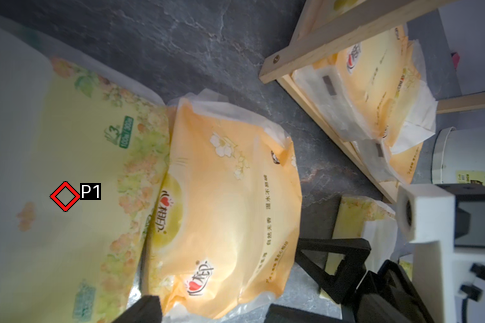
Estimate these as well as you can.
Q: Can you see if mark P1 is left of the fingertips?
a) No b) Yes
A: b)
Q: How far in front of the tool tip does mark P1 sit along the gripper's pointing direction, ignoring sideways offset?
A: 1.9cm.
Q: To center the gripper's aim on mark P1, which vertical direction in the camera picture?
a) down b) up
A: b)
